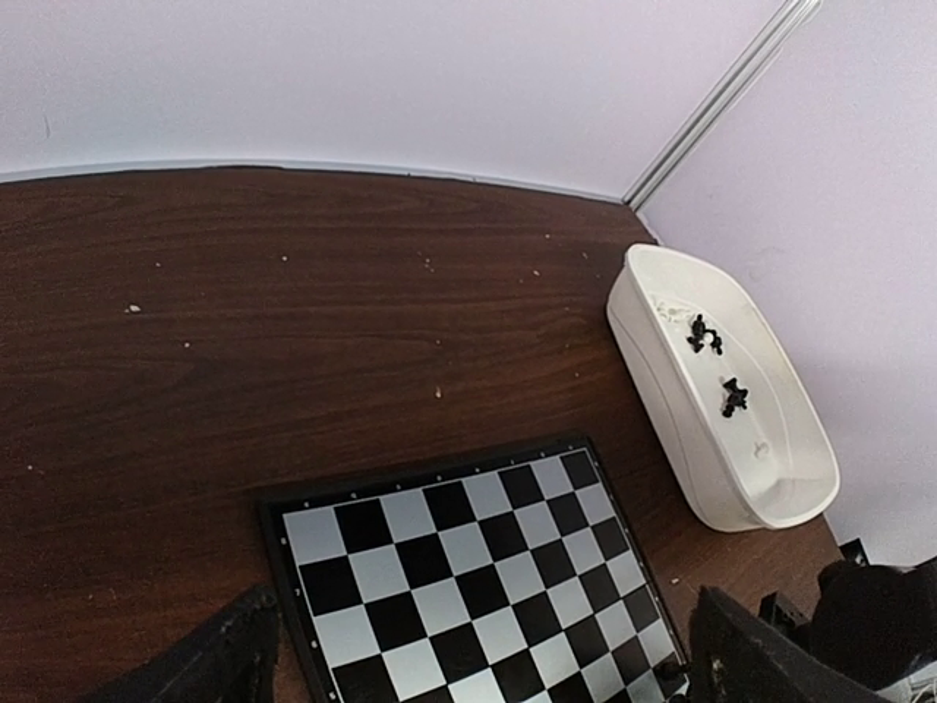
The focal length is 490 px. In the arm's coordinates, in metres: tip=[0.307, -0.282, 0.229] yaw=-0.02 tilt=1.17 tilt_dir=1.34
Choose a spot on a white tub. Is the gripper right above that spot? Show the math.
White tub: at (688, 425)
Spot straight below the gripper: (326, 666)
Error right in the picture ≈ 0.286 m
Error up in the picture ≈ 0.218 m
Picture right, in the arm's axes = (cos(yaw), sin(yaw)) = (cos(-0.02), sin(-0.02)) = (1.000, -0.020)
Picture up, in the arm's axes = (-sin(yaw), cos(yaw)) = (0.020, 1.000)
Move = error right × picture right + error up × picture up = 0.286 × (1.000, -0.020) + 0.218 × (0.020, 1.000) = (0.290, 0.212) m
Target = tip + move = (0.307, -0.282) + (0.290, 0.212) = (0.597, -0.070) m
Length of the move = √(0.290² + 0.212²) = 0.359 m
Lined up (within 0.02 m)? 0.359 ≥ 0.02, so no
